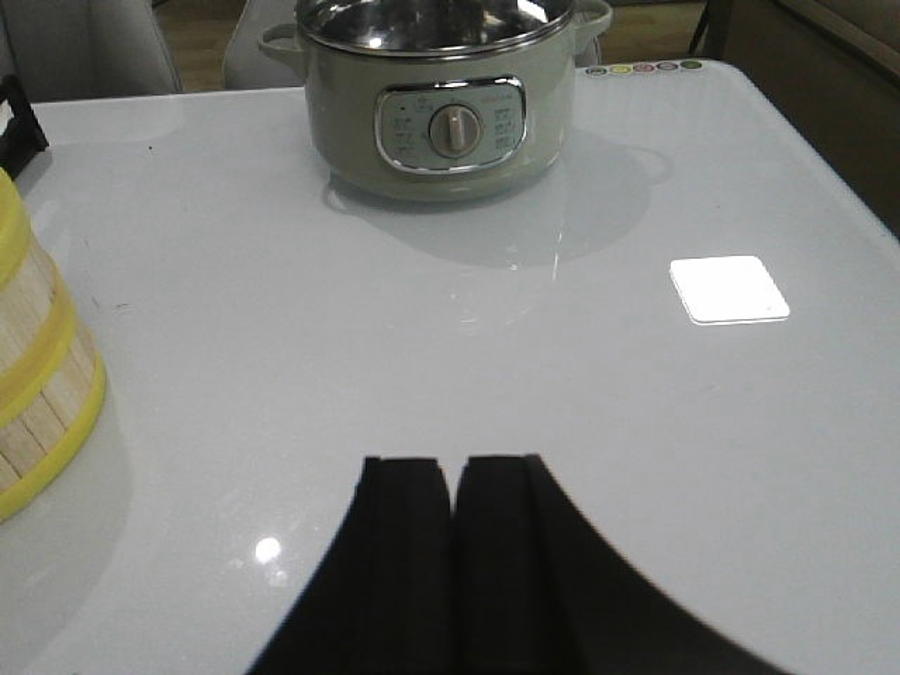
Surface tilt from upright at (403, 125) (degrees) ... 4
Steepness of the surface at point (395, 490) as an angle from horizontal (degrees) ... 24
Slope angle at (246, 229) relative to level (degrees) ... 0
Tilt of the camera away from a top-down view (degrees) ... 47
